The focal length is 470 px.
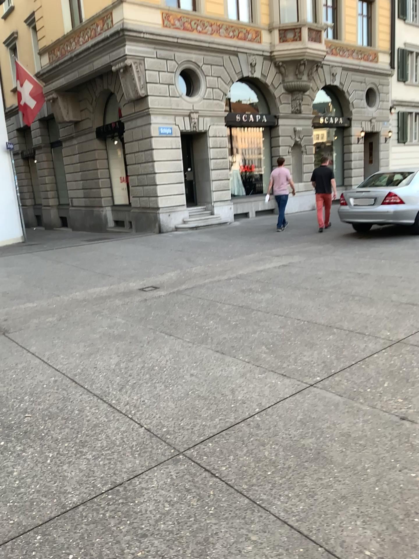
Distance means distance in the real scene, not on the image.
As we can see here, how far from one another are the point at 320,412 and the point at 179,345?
173cm

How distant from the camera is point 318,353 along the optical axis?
378 cm

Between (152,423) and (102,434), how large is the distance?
30 centimetres

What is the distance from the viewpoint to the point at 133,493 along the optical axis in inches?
88.0

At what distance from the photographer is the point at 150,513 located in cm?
209

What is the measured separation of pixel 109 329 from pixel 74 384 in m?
1.34

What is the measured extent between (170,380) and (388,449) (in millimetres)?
1644

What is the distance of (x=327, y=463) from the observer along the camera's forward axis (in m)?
2.34

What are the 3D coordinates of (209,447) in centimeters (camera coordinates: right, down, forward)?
(0, 93, 255)

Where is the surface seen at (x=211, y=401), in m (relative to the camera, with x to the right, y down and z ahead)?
(0.01, 0.82, 3.09)

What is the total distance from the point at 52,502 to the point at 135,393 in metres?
1.13

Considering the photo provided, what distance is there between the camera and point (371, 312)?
4.68m

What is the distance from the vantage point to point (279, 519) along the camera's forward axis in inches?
78.1

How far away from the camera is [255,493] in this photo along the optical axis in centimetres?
215

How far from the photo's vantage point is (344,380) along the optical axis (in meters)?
3.25

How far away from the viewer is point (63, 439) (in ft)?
9.14

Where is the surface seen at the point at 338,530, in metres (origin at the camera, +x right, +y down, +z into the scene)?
(0.52, 1.03, 1.90)
